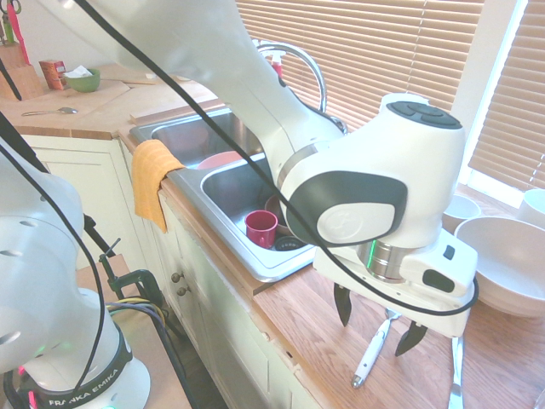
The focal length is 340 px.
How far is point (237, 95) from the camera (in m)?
0.34
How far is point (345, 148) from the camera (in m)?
0.30
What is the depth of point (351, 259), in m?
0.43
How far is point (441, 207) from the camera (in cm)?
32.1
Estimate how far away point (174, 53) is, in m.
0.22
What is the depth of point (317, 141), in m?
0.33
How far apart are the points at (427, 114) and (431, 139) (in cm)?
2.4
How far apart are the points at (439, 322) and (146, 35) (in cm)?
40.4
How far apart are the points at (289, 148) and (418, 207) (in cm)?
13.7
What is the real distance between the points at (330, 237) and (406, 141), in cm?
10.5
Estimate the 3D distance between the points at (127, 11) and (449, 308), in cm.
39.9
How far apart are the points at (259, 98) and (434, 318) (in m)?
0.32
